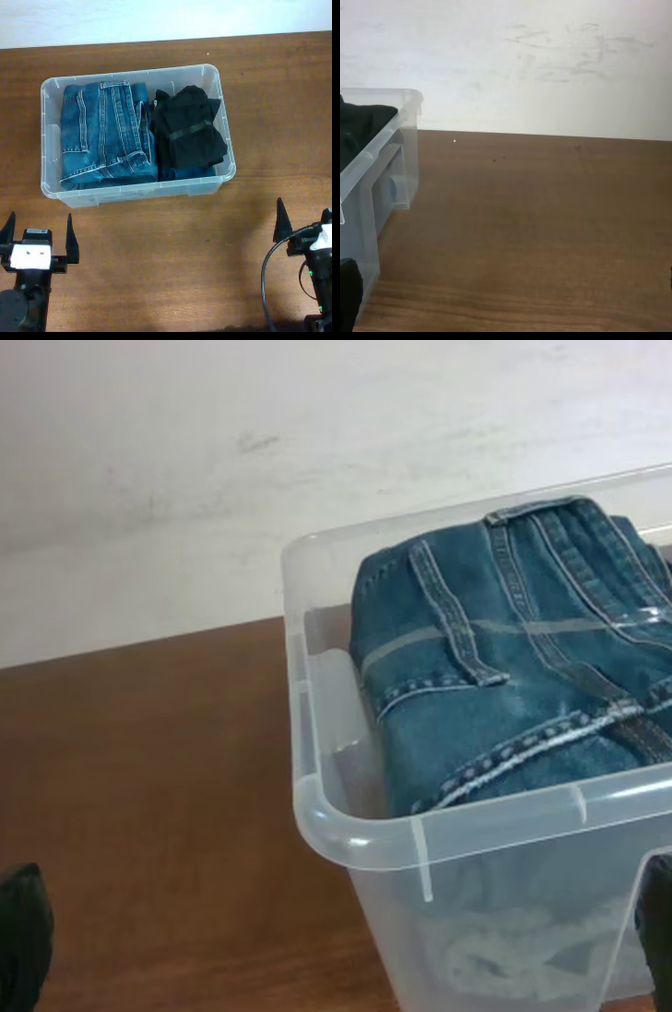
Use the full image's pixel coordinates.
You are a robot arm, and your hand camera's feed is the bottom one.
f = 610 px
Prompt: Determine the axial distance between the fingertips and the container located at x=347, y=835.
Response: 77 millimeters

Prompt: Is the jeans located at x=570, y=695 on the gripper's right or left side?
Response: right

Prompt: Does the extended centerline of the gripper come within 30 millimeters of the container located at x=347, y=835? (Y/N)
Response: N

Prompt: if the hand moves 100 millimeters straight ahead, does it still fall short of the jeans located at x=570, y=695
(Y/N)
Response: Y

